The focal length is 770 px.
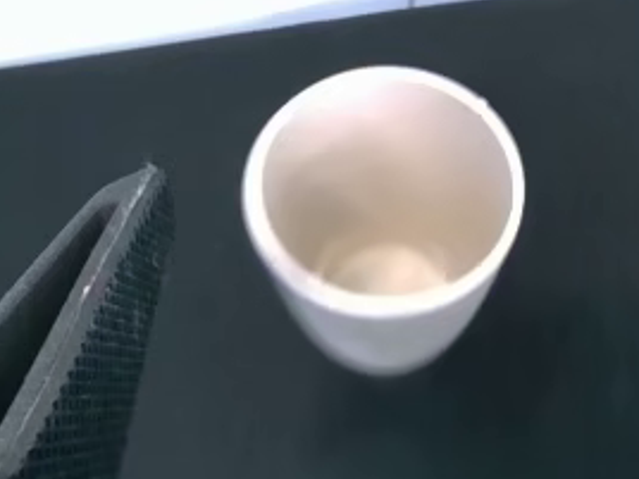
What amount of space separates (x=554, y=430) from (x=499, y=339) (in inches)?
1.57

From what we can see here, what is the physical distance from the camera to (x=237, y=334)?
0.313 meters

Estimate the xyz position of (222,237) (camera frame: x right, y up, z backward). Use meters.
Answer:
(-0.040, 0.001, -0.333)

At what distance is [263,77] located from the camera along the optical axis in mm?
362

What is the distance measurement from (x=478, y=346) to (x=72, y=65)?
23.6 centimetres

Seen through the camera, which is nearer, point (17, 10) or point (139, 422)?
point (139, 422)

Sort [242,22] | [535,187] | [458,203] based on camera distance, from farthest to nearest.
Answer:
[242,22], [535,187], [458,203]

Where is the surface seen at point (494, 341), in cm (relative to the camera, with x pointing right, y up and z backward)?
(6.9, -4.0, -29.8)

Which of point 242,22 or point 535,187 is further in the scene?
point 242,22

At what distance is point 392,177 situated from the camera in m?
0.280

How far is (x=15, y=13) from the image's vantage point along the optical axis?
376 millimetres

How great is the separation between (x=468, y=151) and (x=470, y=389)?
0.097 metres

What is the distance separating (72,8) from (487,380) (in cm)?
26.0

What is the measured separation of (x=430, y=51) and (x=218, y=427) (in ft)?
0.633

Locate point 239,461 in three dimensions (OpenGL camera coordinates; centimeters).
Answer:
(-2.9, -8.3, -29.1)

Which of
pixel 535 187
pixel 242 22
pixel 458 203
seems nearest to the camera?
pixel 458 203

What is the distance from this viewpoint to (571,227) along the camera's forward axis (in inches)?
12.37

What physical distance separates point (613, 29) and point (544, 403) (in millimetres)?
186

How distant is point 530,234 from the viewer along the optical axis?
12.42 inches

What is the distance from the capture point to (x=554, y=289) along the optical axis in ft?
0.998

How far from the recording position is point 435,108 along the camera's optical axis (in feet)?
0.803

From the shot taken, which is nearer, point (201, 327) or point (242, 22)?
point (201, 327)

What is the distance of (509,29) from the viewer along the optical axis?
36.1 cm
